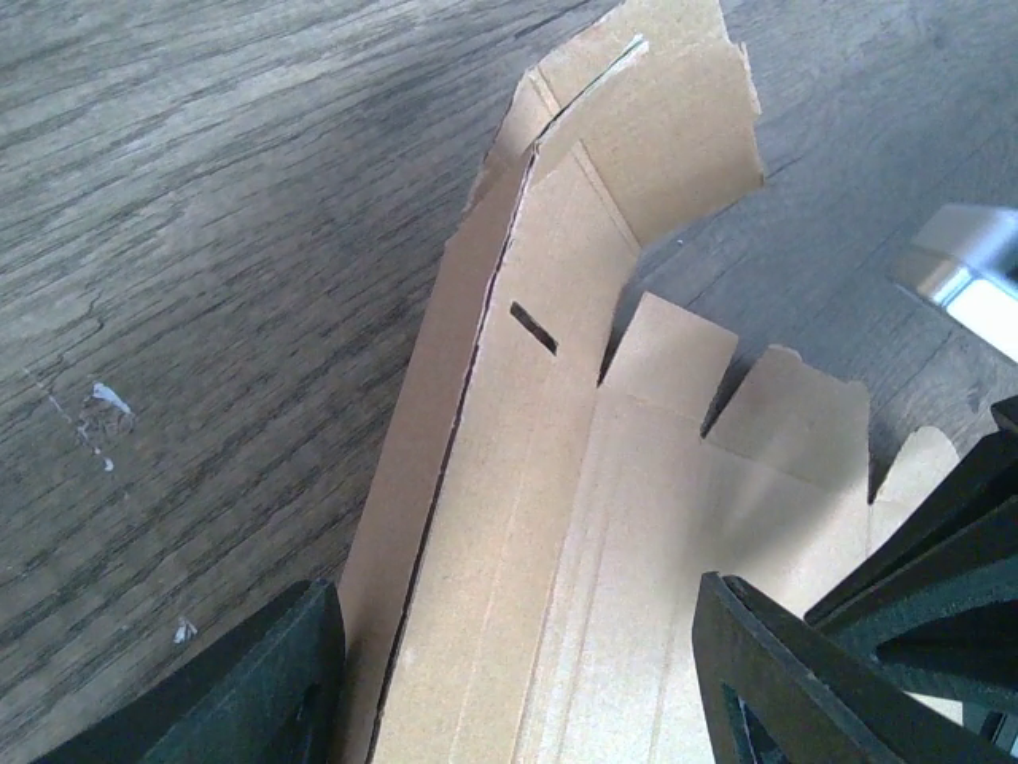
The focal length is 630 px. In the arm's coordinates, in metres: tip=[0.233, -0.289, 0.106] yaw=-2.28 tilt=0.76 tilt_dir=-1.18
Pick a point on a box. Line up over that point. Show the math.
Box: pixel (552, 505)
Spot straight below the gripper: (389, 576)
Gap right in the image ≈ 0.049 m
Gap up in the image ≈ 0.020 m
Image right, in the arm's axes = (cos(yaw), sin(yaw)) = (cos(-2.28), sin(-2.28)) = (-0.651, -0.759)
Image up, in the arm's axes = (-sin(yaw), cos(yaw)) = (0.759, -0.651)
Move = gap right · image right + gap up · image up = 0.049 · (-0.651, -0.759) + 0.020 · (0.759, -0.651) = (-0.017, -0.050) m
New position = tip + move = (0.233, -0.289) + (-0.017, -0.050) = (0.216, -0.339) m
Distance to move = √((-0.017)² + (-0.050)²) = 0.053 m
Lined up before moving (within 0.02 m)? 0.053 ≥ 0.02, so no
